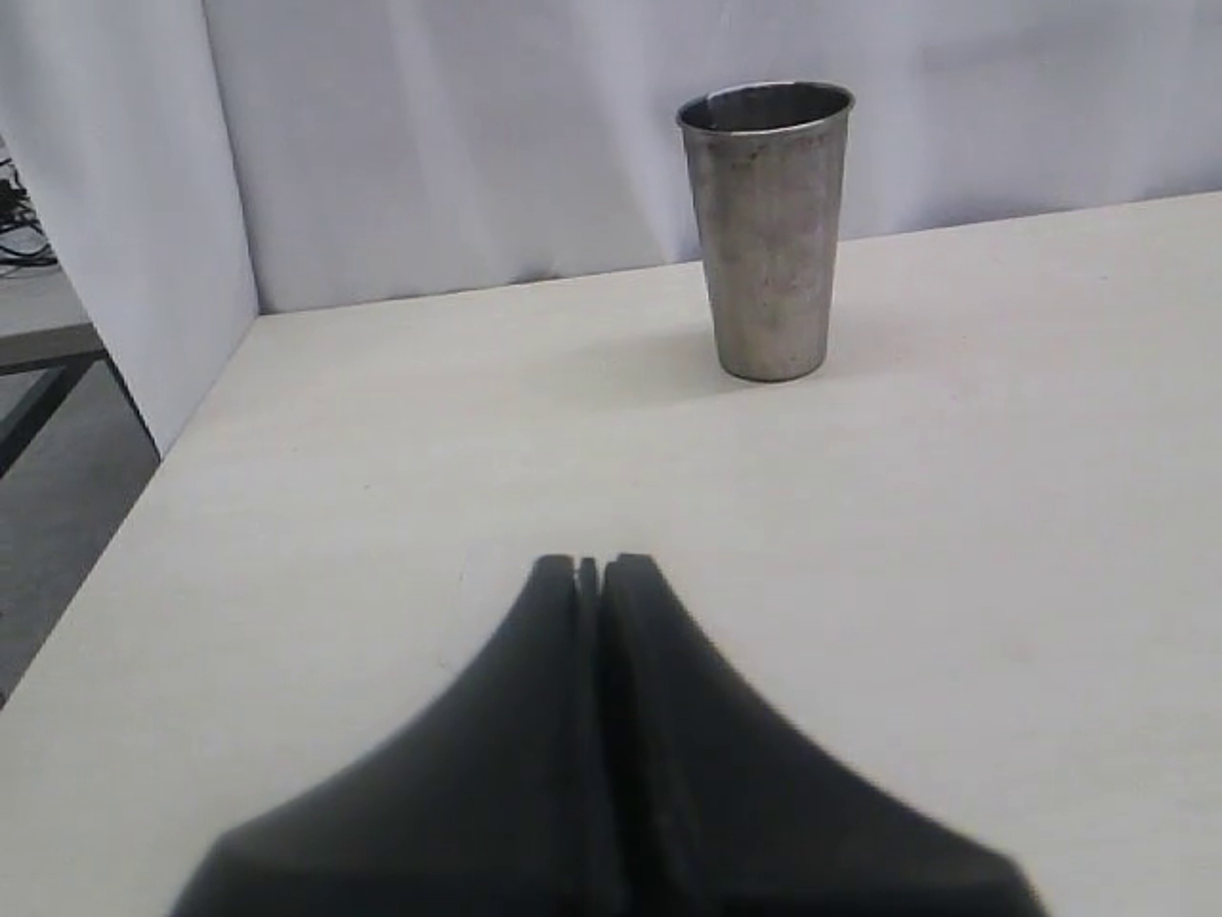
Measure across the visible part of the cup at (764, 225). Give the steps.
Physical size ≈ 16.3 cm
Endpoints: (764, 83), (764, 381)
Apparent size = 381 − 83 = 298 px
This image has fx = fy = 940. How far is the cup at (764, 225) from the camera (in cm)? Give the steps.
Depth = focal length × physical size / apparent size = 940 × 16.3 / 298 = 51.4 cm
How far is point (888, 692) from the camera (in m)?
0.335
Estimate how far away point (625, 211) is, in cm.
67.6
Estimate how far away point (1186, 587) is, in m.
0.357
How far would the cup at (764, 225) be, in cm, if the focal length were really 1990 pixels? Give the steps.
Depth = focal length × physical size / apparent size = 1990 × 16.3 / 298 = 108.8 cm
